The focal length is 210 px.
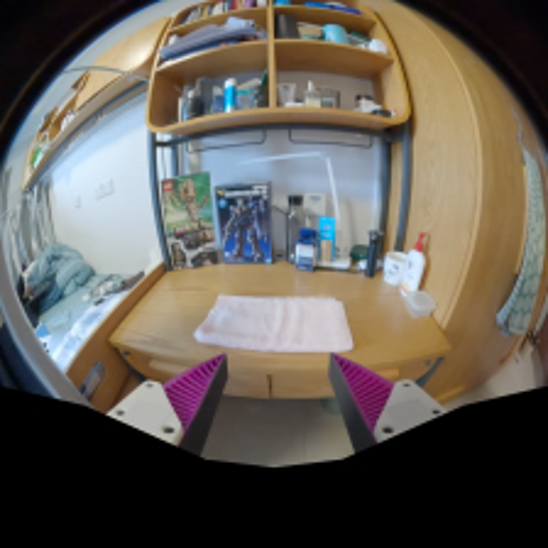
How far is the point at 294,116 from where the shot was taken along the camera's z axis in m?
0.52

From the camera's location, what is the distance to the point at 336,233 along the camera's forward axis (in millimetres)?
767

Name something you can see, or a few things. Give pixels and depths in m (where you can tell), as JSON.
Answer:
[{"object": "wooden shelf", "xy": [275, 111], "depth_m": 0.472}, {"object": "bed", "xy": [62, 307]}, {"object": "table", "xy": [172, 307], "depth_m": 0.590}, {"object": "towel", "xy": [275, 321], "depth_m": 0.519}, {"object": "white container", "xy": [407, 267], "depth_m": 0.561}]

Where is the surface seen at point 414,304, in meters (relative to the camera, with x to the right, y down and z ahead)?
(0.379, 0.085, 0.484)

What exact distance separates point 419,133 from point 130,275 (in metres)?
1.56

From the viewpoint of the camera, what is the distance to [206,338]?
467 mm

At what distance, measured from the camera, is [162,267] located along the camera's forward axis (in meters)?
0.79

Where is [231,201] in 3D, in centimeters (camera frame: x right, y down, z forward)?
(-15.0, -24.7, 70.3)

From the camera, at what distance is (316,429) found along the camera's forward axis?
0.87m

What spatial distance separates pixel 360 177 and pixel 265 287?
60.4 centimetres

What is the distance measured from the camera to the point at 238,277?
74.0cm

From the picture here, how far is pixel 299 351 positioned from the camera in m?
0.43

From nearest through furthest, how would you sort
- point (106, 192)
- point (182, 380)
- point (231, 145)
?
point (182, 380), point (231, 145), point (106, 192)

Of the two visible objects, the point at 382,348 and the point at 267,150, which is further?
the point at 267,150

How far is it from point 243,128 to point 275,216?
0.38 metres

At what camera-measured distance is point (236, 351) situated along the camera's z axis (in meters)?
0.44

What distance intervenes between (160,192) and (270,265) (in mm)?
516

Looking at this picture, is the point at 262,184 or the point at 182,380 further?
the point at 262,184
